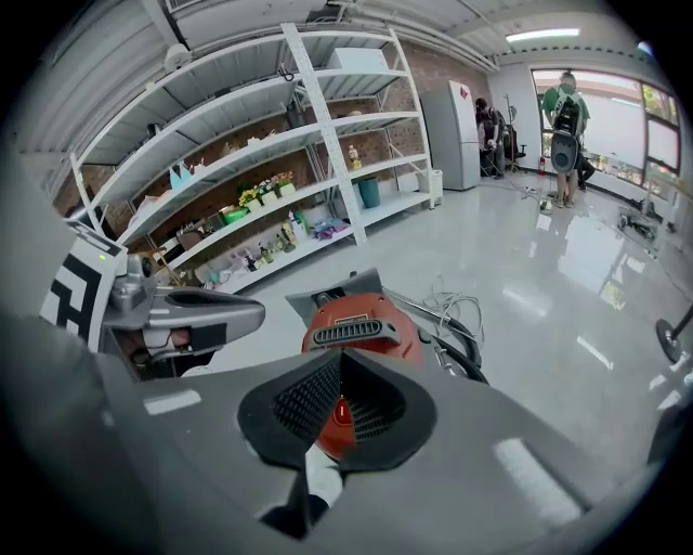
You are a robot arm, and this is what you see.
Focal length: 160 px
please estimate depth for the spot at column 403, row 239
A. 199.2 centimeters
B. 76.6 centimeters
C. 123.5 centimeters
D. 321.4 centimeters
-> C
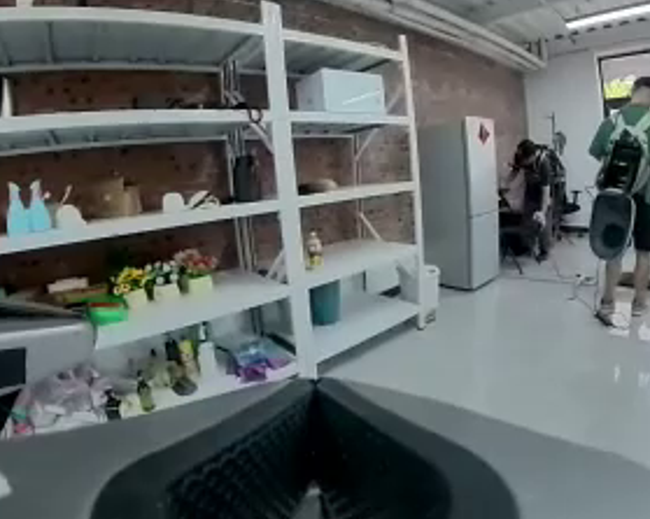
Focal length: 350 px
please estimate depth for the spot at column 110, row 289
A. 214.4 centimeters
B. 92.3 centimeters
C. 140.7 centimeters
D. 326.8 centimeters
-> C
